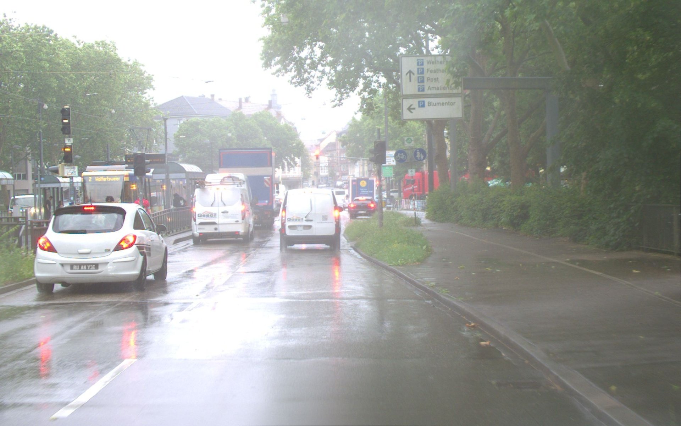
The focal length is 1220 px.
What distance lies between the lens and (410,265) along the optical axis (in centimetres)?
2407

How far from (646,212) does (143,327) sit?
11.4 meters

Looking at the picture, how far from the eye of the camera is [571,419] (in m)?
8.51

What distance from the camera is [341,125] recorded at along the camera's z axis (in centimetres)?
3607

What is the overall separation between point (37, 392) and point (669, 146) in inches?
527

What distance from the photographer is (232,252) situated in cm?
4129

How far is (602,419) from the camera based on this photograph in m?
8.33

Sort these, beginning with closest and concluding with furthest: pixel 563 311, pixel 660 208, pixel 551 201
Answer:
pixel 563 311, pixel 660 208, pixel 551 201

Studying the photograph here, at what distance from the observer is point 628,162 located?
80.3 ft

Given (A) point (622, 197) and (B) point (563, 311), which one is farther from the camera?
(A) point (622, 197)

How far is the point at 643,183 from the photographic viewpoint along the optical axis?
2585 centimetres

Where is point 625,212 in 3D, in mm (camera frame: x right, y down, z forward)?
(6355, 83, 26892)

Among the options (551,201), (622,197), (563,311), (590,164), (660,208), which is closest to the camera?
(563,311)

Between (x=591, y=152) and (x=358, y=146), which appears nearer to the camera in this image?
(x=591, y=152)

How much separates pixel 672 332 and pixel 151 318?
353 inches

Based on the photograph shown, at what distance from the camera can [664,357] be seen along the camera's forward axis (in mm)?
10482

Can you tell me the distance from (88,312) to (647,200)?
12308mm

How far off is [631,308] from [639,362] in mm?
4169

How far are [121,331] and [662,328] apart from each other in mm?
8824

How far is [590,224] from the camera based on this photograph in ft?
98.3

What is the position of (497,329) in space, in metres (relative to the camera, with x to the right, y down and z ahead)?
(1.77, 1.34, 13.54)

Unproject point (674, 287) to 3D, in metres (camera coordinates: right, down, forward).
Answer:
(4.72, 1.10, 17.07)

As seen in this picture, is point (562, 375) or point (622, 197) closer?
point (562, 375)
